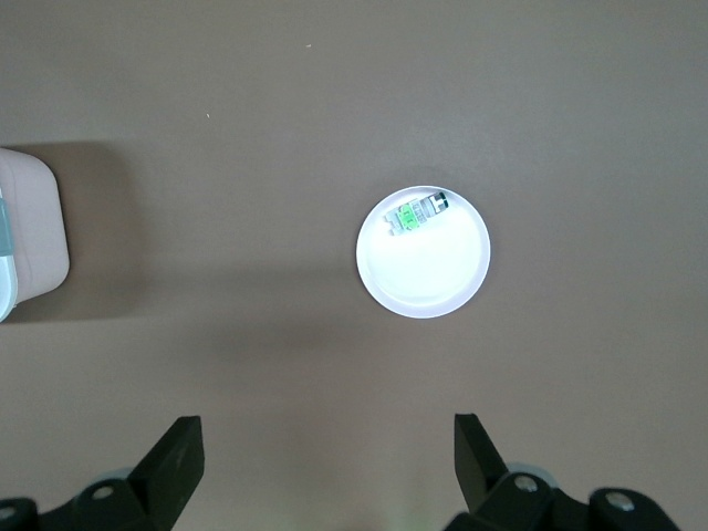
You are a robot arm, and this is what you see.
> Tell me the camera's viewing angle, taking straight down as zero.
9°
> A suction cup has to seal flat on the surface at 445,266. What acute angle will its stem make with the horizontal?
87°
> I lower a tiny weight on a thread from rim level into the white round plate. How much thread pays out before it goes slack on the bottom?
1.5 cm
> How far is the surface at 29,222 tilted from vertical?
10°
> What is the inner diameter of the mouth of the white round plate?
17.1 cm
